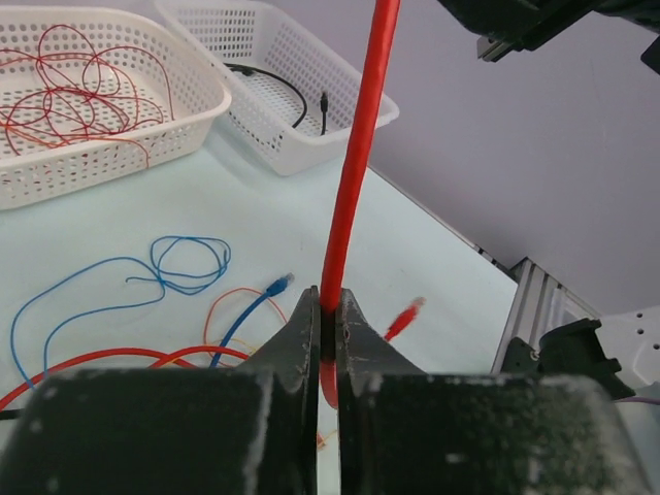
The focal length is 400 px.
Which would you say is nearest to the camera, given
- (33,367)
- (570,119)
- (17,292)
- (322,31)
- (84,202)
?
(33,367)

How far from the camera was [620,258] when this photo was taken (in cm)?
65.9

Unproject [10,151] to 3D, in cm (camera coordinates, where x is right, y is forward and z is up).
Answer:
(-35.8, 44.2, 11.0)

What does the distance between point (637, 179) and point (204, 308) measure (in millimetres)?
633

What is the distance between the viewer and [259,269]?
1.599 feet

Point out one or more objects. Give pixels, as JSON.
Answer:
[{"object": "red cable", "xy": [356, 155]}]

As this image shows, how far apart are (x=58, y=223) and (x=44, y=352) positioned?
0.14 metres

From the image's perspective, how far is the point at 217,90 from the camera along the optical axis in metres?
0.54

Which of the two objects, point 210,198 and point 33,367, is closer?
point 33,367

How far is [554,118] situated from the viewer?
606 mm

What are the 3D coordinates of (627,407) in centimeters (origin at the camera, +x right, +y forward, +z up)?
(44.3, 60.1, -23.7)

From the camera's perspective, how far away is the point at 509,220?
71.8 cm

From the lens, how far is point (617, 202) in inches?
24.40

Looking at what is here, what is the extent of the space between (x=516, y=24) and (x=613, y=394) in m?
0.40

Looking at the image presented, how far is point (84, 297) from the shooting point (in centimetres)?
38.2

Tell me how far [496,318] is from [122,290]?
0.51 meters

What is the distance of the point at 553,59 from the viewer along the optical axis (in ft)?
1.87
